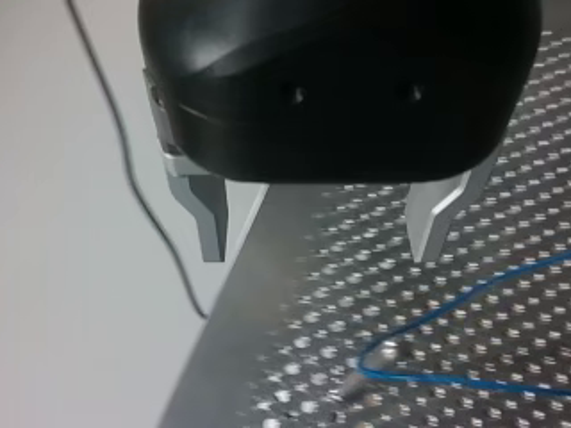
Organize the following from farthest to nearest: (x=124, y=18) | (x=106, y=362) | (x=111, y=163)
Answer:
(x=124, y=18) → (x=111, y=163) → (x=106, y=362)

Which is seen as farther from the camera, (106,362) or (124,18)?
(124,18)

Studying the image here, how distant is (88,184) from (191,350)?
0.534ft

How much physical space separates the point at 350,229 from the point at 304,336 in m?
0.093

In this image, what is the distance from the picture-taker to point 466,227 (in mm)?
432

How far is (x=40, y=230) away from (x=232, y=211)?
0.151 meters

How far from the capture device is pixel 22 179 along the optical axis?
1.447ft

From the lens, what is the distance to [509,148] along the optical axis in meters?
0.462

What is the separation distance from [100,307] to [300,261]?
0.501 ft

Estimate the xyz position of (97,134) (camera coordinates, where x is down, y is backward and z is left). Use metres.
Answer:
(-0.067, -0.458, 0.159)

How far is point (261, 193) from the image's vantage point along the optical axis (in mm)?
438

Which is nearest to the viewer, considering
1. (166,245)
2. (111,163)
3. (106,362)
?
(106,362)

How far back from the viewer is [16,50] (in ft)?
1.616

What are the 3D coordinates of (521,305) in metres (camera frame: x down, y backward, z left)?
(0.069, -0.407, -0.177)

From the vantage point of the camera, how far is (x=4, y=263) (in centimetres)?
41.1

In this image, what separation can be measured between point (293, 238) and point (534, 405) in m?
0.208

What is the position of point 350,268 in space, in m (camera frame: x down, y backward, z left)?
(0.042, -0.413, -0.050)

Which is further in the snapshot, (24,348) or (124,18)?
(124,18)

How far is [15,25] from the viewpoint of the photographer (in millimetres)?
504

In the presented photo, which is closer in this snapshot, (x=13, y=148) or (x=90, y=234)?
(x=90, y=234)

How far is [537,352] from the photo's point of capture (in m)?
0.394

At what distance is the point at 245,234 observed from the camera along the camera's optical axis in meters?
0.422

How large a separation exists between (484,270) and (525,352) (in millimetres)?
65
